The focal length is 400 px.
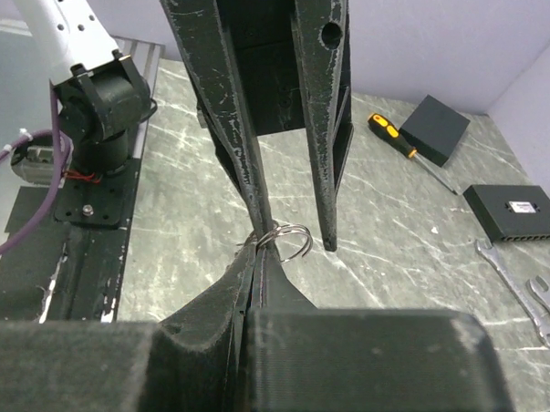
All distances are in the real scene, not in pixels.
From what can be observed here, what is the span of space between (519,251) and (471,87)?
385mm

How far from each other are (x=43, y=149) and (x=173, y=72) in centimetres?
26.3

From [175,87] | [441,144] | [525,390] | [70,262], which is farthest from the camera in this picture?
[441,144]

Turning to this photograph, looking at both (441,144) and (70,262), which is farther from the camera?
(441,144)

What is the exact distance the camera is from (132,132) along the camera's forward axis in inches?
21.84

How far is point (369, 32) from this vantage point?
709 mm

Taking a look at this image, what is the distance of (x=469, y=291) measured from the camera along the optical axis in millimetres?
544

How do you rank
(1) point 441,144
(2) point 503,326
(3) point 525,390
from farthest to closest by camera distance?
(1) point 441,144 > (2) point 503,326 > (3) point 525,390

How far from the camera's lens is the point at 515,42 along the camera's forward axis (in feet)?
2.474

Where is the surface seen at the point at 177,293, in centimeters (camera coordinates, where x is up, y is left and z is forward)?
(-9.6, 10.7, 43.3)

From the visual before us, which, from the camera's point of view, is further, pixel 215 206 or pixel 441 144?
pixel 441 144

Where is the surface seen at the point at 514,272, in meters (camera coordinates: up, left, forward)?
(-0.100, -0.359, 0.588)

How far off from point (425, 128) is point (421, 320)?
75.2 cm

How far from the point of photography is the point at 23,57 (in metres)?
0.595

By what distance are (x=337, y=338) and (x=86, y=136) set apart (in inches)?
17.11

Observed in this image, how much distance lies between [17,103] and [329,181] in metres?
0.552

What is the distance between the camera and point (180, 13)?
0.145m

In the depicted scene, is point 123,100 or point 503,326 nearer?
point 123,100

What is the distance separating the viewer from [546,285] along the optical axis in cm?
58.5

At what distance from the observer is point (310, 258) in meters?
0.509

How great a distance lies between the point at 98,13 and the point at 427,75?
619mm

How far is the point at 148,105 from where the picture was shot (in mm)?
435

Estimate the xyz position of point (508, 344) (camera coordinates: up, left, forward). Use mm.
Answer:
(-178, -302, 506)
